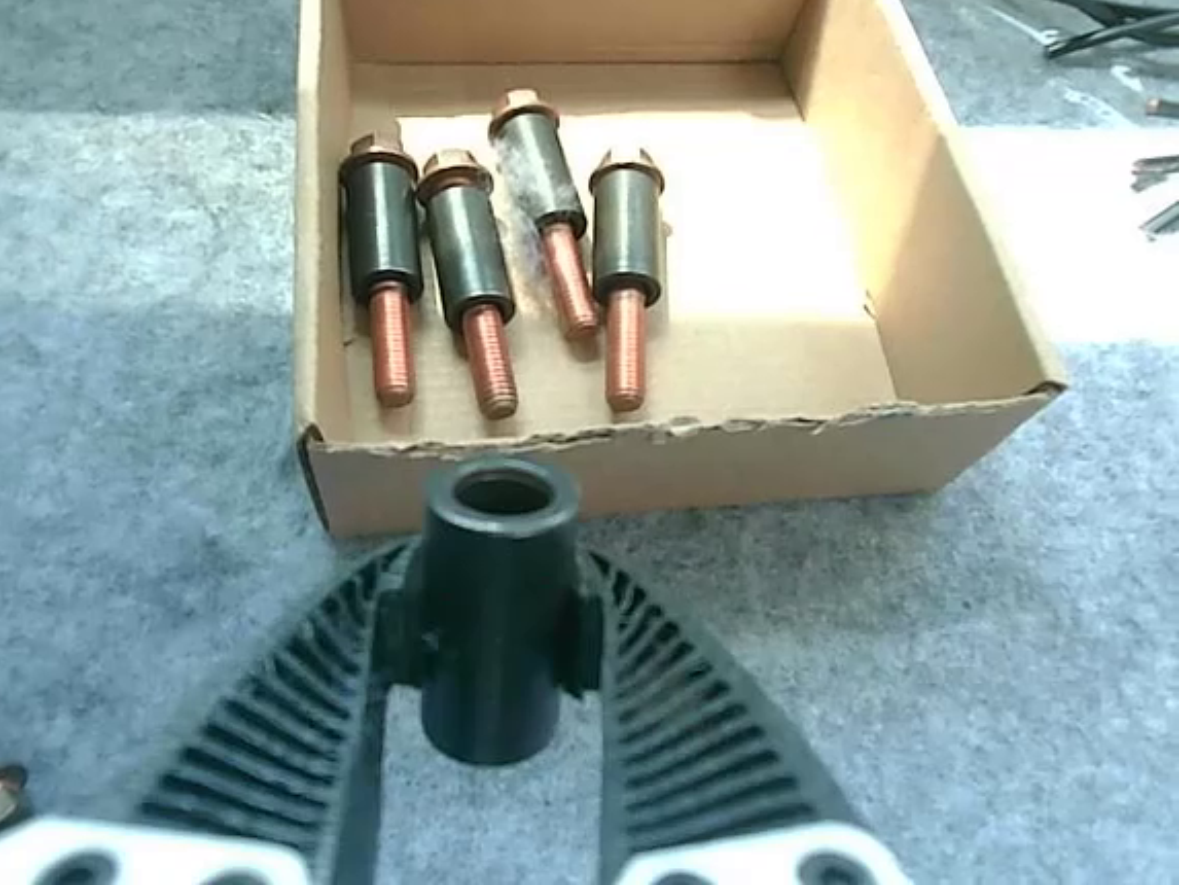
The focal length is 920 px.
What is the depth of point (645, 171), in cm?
24.8
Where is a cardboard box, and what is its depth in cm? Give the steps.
Position in the image: (686, 451)
Edges: (295, 221), (990, 221)
Size in pixels = 990 − 295 = 695 px
True size ≈ 15.2 cm
Depth = focal length × true size ÷ size in pixels = 920 × 15.2 ÷ 695 = 20.1 cm
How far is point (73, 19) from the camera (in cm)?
28.0
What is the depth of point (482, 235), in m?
0.233
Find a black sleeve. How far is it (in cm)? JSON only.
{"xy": [501, 606], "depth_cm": 10.6}
